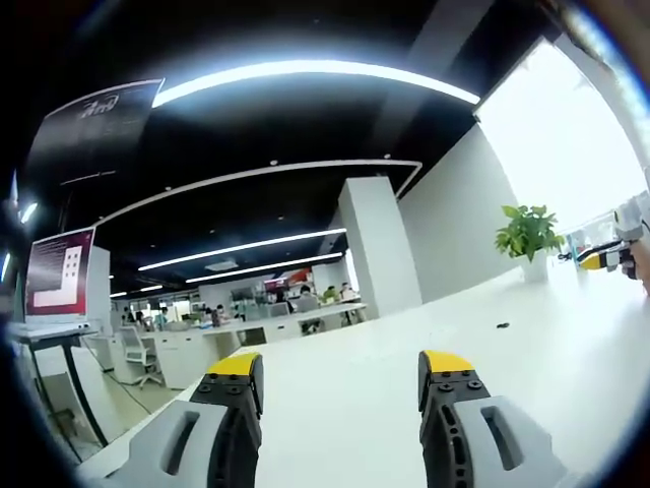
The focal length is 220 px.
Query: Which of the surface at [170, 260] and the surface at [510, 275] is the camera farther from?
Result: The surface at [170, 260]
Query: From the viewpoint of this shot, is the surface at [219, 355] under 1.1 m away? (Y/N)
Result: N
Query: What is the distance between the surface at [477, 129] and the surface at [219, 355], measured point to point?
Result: Around 4.36 m
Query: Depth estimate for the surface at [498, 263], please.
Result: Around 2.06 m
